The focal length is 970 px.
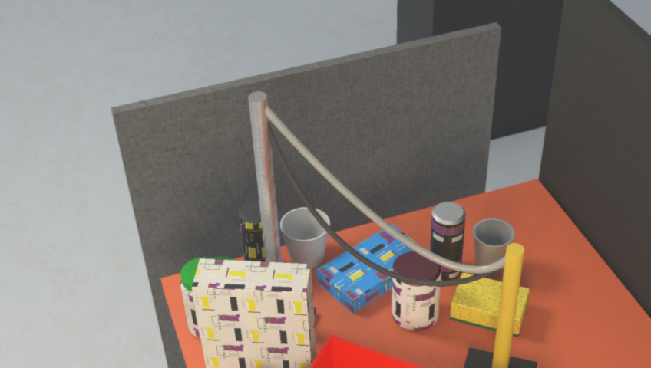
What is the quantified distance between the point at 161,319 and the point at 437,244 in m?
0.693

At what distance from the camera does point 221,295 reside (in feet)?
4.354

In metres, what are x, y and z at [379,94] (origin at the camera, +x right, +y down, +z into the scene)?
(0.101, -0.166, 1.803)

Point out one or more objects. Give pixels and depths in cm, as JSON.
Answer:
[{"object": "can", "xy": [413, 297], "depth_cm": 146.1}]

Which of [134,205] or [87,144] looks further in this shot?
[87,144]

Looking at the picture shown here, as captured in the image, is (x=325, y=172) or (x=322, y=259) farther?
(x=322, y=259)

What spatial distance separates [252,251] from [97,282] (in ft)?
4.024

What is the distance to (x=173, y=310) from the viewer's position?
156.5 cm

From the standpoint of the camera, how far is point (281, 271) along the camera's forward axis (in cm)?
133.9

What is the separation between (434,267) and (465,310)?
95 millimetres

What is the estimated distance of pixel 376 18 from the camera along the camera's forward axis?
3.676 meters

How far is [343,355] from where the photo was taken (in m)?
1.426

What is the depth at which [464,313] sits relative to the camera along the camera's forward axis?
59.28 inches

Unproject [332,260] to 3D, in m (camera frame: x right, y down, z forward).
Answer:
(0.012, 0.125, 1.591)

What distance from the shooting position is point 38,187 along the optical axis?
117.67 inches

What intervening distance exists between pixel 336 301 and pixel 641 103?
560 mm

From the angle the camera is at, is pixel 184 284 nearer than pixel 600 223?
Yes

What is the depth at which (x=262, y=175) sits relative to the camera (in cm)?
131.8
